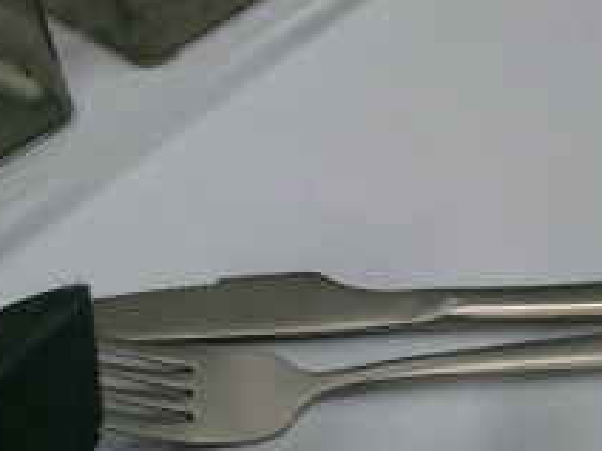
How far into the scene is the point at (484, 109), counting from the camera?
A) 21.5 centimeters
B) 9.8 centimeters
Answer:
A) 21.5 centimeters
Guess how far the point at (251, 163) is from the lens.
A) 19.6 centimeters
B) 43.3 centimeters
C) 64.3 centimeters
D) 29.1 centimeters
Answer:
A) 19.6 centimeters
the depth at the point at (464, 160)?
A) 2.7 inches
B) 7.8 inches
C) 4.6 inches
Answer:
B) 7.8 inches
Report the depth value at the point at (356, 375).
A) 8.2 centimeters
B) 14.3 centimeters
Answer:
B) 14.3 centimeters
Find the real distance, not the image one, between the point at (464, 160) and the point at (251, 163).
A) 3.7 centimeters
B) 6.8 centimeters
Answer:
B) 6.8 centimeters
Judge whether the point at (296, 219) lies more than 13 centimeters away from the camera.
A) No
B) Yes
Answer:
B) Yes
